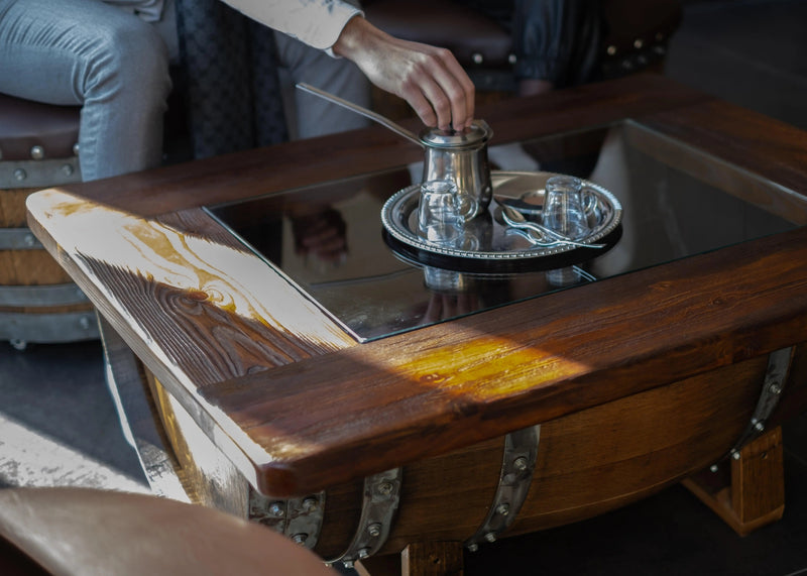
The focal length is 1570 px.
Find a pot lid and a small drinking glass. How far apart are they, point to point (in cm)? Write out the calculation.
Pot lid: at (457, 137), depth ≈ 189.1 cm
Small drinking glass: at (565, 207), depth ≈ 187.6 cm
Offset in the image plane ≈ 15.4 cm
Depth offset = 189.1 - 187.6 = 1.5 cm
Distance = √(offset in the image plane² + depth offset²) = √(15.4² + 1.5²) = 15.5 cm
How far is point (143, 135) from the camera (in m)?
2.352
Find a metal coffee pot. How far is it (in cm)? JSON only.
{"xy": [440, 149], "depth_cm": 189.6}
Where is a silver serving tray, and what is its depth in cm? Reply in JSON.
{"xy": [492, 225], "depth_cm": 190.8}
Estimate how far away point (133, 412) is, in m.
2.060
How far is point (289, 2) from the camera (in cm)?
219.1
